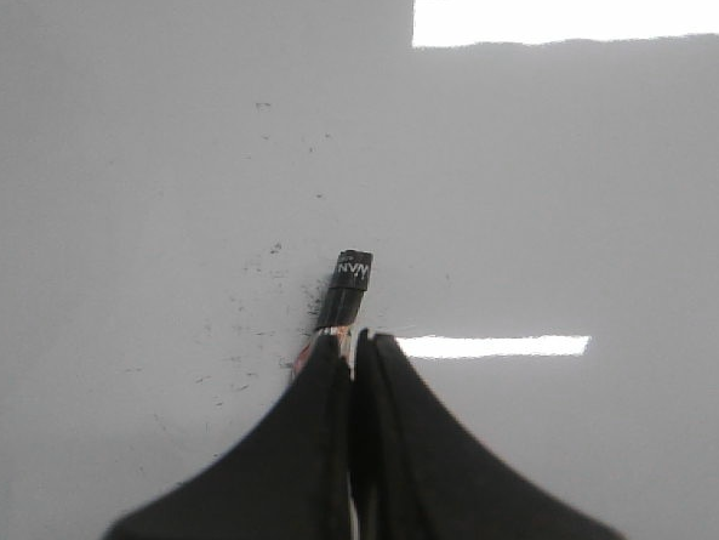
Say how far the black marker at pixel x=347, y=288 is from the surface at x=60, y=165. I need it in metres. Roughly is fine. 0.19 metres.
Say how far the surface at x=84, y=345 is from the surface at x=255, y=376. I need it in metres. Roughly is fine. 0.10 metres.
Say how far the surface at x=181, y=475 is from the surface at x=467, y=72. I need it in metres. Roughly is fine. 0.29 metres.
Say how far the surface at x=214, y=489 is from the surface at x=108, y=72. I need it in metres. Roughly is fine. 0.36 metres.
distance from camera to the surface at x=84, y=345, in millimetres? 337 millimetres.
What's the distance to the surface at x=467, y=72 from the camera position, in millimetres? 371 millimetres.
